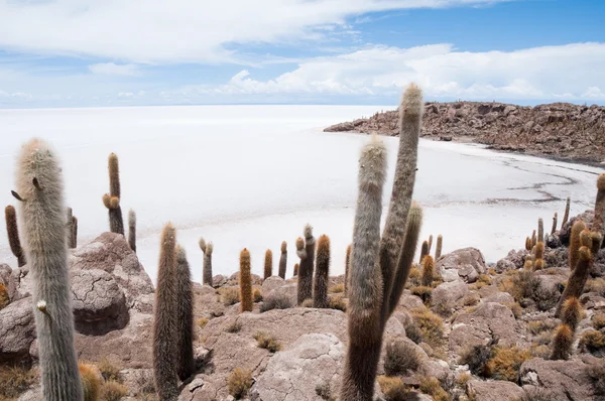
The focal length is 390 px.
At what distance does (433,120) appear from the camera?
77.2 meters

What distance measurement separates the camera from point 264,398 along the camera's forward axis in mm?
4703

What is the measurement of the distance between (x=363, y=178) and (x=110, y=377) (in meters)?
4.64

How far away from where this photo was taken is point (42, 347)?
10.5 ft

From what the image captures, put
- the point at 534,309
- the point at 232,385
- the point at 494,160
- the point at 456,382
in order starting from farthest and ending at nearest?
the point at 494,160, the point at 534,309, the point at 456,382, the point at 232,385

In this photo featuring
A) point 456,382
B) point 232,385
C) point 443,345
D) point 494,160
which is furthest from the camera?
point 494,160

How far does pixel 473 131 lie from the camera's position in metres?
69.5

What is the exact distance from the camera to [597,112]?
6044 centimetres

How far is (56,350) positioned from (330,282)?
1127cm

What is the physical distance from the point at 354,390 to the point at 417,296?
303 inches

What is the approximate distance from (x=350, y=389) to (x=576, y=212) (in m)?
29.0

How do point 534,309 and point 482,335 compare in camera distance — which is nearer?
point 482,335

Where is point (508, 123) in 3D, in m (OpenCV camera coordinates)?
(36.02, -13.47, 68.12)

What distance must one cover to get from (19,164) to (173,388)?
11.9 feet

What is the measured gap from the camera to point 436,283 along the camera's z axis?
12836mm

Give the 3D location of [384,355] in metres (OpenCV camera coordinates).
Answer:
(1.28, 2.42, 6.10)

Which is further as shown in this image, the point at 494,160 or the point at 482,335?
the point at 494,160

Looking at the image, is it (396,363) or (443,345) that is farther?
(443,345)

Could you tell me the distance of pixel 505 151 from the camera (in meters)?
55.7

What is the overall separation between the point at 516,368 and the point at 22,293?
9.05 metres

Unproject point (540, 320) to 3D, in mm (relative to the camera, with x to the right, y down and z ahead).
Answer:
(5537, 2798, 9055)

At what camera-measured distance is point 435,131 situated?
234 feet

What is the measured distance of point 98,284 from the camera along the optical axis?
6953mm
